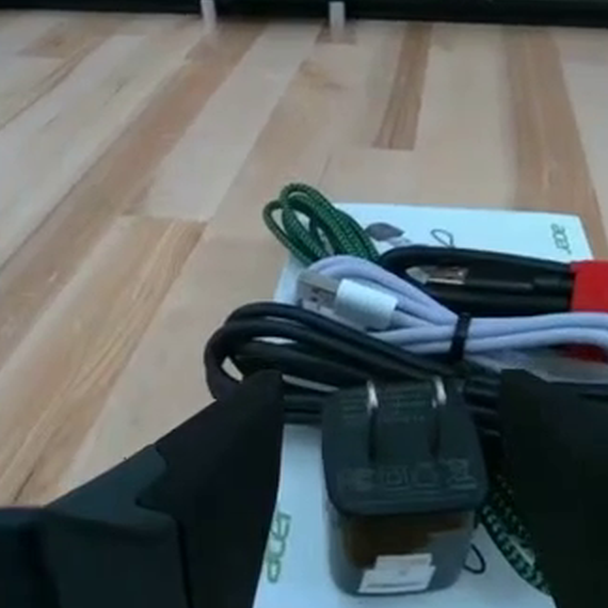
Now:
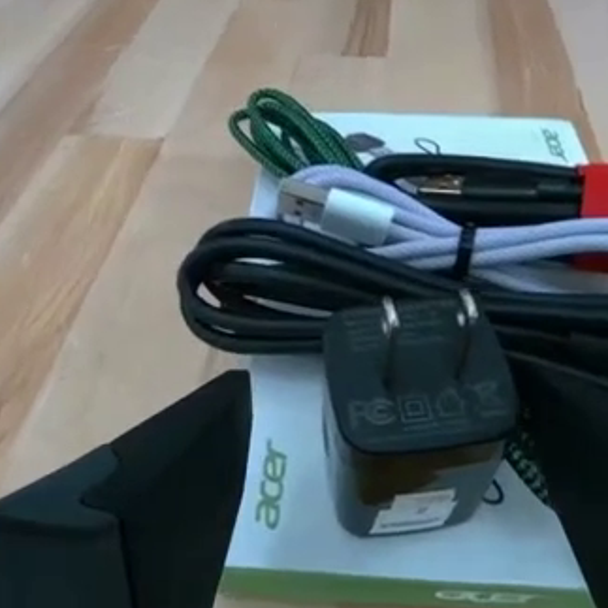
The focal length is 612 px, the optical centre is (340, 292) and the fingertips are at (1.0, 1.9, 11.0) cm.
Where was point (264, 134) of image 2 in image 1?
[292, 224]
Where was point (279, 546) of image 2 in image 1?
[279, 600]
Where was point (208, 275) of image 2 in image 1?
[231, 351]
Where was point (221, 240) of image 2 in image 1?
[243, 320]
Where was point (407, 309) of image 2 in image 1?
[396, 390]
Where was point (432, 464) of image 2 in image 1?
[407, 528]
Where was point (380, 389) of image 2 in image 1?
[365, 459]
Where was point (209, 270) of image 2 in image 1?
[231, 347]
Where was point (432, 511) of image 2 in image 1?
[413, 574]
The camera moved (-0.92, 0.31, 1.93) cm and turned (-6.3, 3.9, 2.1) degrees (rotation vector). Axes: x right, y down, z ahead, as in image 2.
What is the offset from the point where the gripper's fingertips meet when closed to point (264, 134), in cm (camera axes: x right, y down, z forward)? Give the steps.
In image 1: (292, 224)
Lens distortion: small
Without the rotation = (292, 224) rotated by (6.3, -3.9, -2.1) degrees = (245, 157)
Shift in y = 157 - 134 = 23 px
Pixels from centre = 157 - 292 = -135 px
Depth = (focal length * move down - pixels from centre * move ahead) / shift = (612 * 0.31 - (-135) * 1.93) / 23 = (189.72 - (-260.55)) / 23 = 450.27 / 23 = 19.6 cm
Right of the camera = (x - centre x) * depth / focal length = (264 - 340) * 19.6 / 612 = -2.4 cm
Down from the camera = (y - centre y) * depth / focal length = (134 - 292) * 19.6 / 612 = -5.1 cm
From the fingertips = (right, down, depth) - fingertips = (-2.4, -5.1, 19.6) - (1.0, 1.9, 11.0) = (-3.4, -7.0, 8.6) cm
Between the fingers? no
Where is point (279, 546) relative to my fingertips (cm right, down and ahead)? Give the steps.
In image 1: (279, 600)
Lens distortion: small
Without the rotation = (279, 600) rotated by (6.3, -3.9, -2.1) degrees = (250, 525)
Shift in x = 250 - 279 = -29 px
Pixels from centre = 250 - 340 = -90 px
Depth = (focal length * move right - pixels from centre * move ahead) / shift = (612 * (-0.92) - (-90) * 1.93) / (-29) = (-563.04 - (-173.7)) / (-29) = -389.34 / (-29) = 13.4 cm
Right of the camera = (x - centre x) * depth / focal length = (279 - 340) * 13.4 / 612 = -1.3 cm
Down from the camera = (y - centre y) * depth / focal length = (546 - 292) * 13.4 / 612 = 5.6 cm
From the fingertips = (right, down, depth) - fingertips = (-1.3, 5.6, 13.4) - (1.0, 1.9, 11.0) = (-2.3, 3.7, 2.4) cm
Between the fingers? no
